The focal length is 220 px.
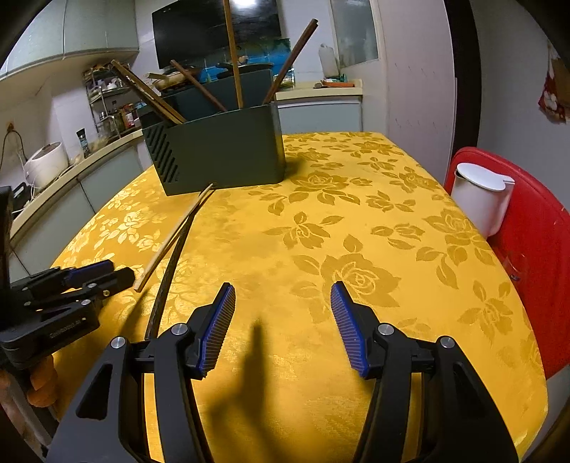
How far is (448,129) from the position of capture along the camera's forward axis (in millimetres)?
591

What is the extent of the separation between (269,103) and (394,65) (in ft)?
1.948

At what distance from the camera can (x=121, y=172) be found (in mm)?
867

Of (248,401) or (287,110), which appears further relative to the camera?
(287,110)

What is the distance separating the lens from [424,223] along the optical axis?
19.7cm

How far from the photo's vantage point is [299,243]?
0.200m

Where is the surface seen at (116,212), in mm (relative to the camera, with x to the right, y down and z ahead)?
(-321, -41, 333)

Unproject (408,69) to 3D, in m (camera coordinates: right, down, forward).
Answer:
(0.419, -0.548, 0.484)

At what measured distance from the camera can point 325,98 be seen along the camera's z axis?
811mm

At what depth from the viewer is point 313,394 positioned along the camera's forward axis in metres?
0.099

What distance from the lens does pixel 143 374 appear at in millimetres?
62

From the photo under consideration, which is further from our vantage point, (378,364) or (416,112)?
(416,112)

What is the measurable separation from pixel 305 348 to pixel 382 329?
0.210ft

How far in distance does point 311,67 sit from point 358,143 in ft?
3.763

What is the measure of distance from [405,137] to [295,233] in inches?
27.49

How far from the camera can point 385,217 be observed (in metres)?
0.214

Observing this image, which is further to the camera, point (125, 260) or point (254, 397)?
point (125, 260)
